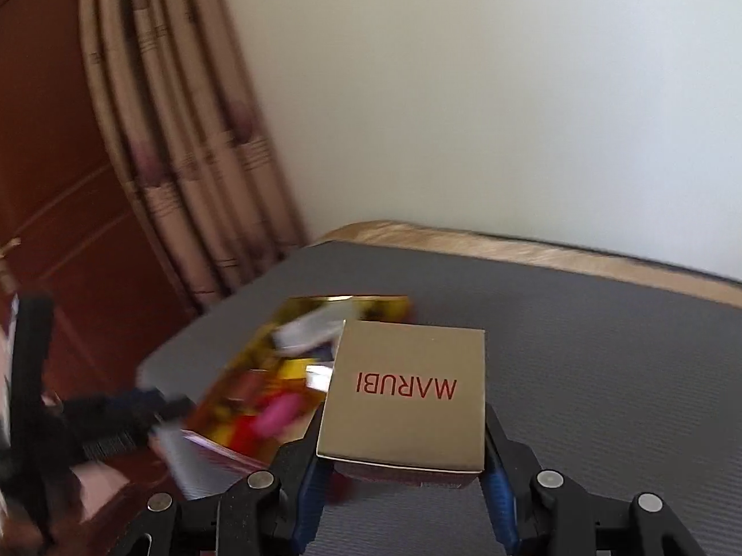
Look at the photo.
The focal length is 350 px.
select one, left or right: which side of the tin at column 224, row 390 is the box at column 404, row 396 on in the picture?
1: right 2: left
1
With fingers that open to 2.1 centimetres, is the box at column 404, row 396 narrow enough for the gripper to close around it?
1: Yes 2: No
2
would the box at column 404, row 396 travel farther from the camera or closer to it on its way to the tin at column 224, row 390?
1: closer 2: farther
2
